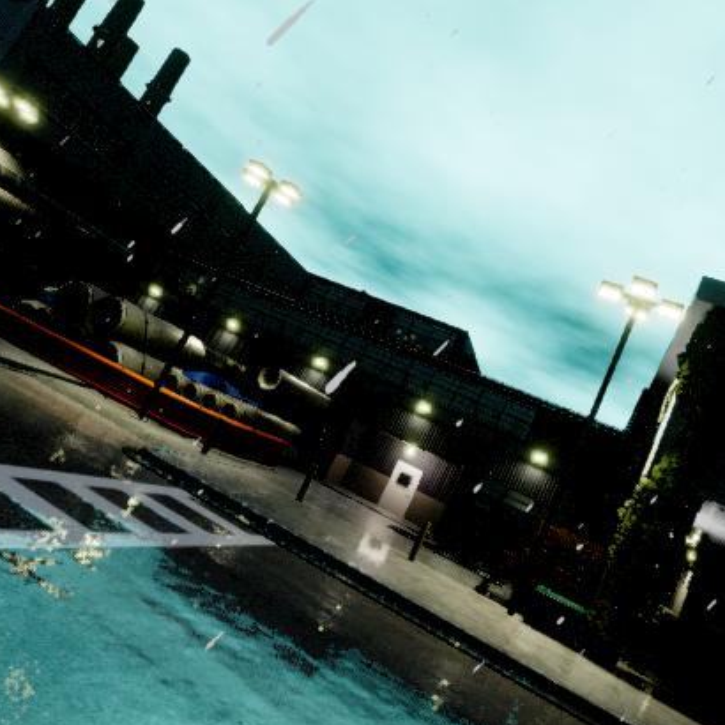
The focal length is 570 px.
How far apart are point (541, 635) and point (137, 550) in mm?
10446

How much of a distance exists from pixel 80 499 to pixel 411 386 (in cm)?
1946

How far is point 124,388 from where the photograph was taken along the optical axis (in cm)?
2229

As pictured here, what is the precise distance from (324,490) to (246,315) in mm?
12025

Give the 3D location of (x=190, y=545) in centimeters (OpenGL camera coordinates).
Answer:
(-279, -307, -985)

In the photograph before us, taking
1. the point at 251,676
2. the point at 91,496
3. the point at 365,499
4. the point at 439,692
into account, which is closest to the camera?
the point at 251,676

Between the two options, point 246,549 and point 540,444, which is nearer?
point 246,549

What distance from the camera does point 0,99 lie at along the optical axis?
2957 centimetres

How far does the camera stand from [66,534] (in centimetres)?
804

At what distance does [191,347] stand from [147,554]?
21942 millimetres

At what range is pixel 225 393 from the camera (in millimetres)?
27468

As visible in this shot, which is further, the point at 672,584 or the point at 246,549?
the point at 672,584

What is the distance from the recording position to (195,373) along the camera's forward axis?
26.2 metres

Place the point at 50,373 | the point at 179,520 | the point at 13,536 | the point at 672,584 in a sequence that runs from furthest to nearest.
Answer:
1. the point at 50,373
2. the point at 672,584
3. the point at 179,520
4. the point at 13,536

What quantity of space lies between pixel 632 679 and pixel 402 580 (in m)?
6.60

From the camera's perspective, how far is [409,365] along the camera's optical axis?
92.8 feet

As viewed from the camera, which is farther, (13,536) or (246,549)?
(246,549)

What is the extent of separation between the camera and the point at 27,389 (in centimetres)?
1761

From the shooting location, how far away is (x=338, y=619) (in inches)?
368

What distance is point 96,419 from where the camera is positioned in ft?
58.4

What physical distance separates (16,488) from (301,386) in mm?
17118

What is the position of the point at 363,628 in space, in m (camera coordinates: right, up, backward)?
(0.08, -4.43, -9.43)

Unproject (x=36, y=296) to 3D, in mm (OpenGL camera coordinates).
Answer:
(-18605, 3785, -35706)
